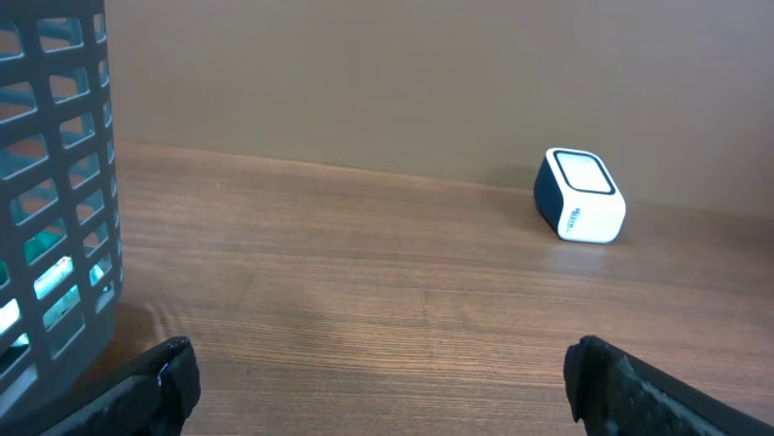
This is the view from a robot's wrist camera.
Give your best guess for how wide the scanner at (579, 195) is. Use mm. 118 mm.
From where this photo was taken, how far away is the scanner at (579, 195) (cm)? 49.9 cm.
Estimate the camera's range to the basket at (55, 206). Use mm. 207 mm.
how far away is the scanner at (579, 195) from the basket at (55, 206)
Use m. 0.514 m.
